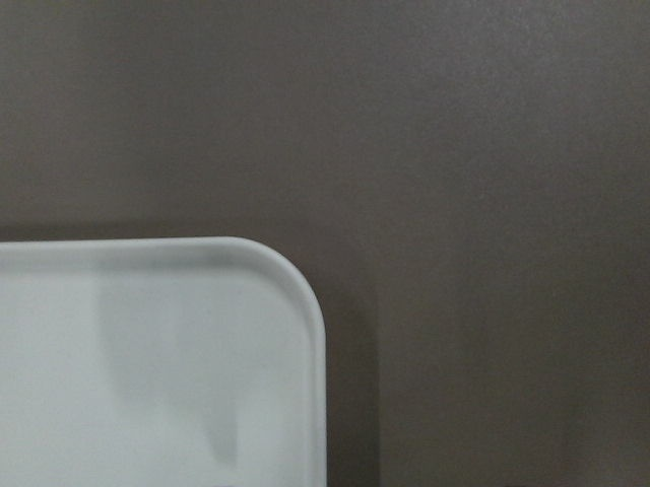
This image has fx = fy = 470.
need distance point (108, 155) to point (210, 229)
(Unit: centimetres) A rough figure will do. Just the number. 5
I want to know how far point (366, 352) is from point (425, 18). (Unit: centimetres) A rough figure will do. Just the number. 12
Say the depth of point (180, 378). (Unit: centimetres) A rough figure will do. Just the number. 18
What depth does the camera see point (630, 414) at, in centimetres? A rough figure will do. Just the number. 16
